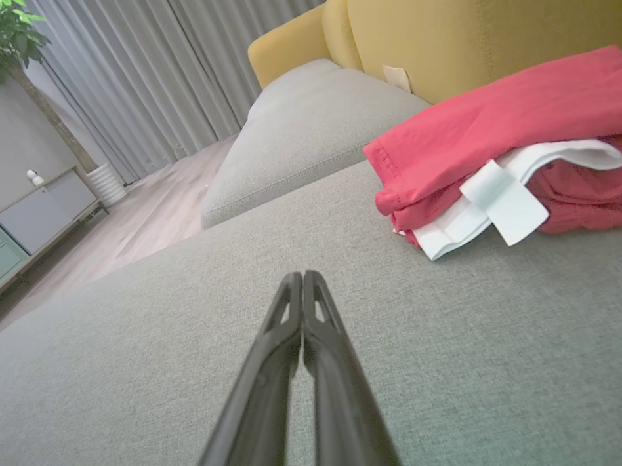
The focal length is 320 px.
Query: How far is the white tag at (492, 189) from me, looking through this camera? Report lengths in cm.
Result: 19.1 cm
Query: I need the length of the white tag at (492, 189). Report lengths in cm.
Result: 4.8 cm
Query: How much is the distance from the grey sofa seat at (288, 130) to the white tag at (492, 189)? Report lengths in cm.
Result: 67.2 cm
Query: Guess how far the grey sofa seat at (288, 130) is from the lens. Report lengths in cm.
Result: 79.0 cm
